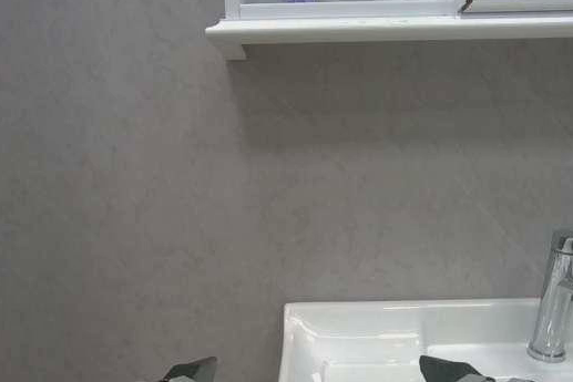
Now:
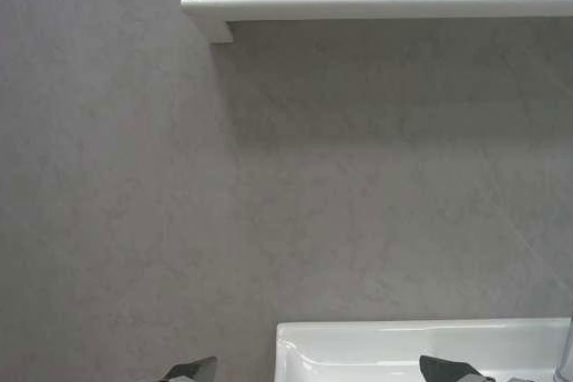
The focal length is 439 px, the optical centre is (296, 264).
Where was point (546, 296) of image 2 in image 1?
[521, 278]
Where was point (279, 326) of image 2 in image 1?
[286, 305]
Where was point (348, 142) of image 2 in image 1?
[346, 144]
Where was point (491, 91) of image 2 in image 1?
[469, 100]
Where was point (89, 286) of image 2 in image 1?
[119, 271]
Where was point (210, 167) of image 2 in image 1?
[226, 167]
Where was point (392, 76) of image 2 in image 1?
[384, 88]
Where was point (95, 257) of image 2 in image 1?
[125, 246]
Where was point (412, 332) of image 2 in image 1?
[403, 310]
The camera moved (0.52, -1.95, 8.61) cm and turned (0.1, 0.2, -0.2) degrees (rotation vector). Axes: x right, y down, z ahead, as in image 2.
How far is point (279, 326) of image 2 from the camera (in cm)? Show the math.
Match in image 1: (286, 305)
Lens distortion: small
Without the rotation = (286, 305) rotated by (-0.1, -0.2, 0.2) degrees = (284, 306)
Shift in y = 306 - 326 = -20 px
Pixels from centre = 306 - 264 = 42 px
Depth = (focal length × move down - pixels from centre × move ahead) / shift = (439 × (-1.95) - 42 × 8.61) / (-20) = (-856.05 - 361.62) / (-20) = -1217.67 / (-20) = 60.9 cm
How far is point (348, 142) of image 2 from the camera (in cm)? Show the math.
Match in image 1: (346, 144)
Lens distortion: small
Without the rotation = (346, 144) rotated by (-0.1, -0.2, 0.2) degrees = (345, 145)
Shift in x = 345 - 348 = -3 px, too small to triangulate
Estimated depth ≈ 55.7 cm
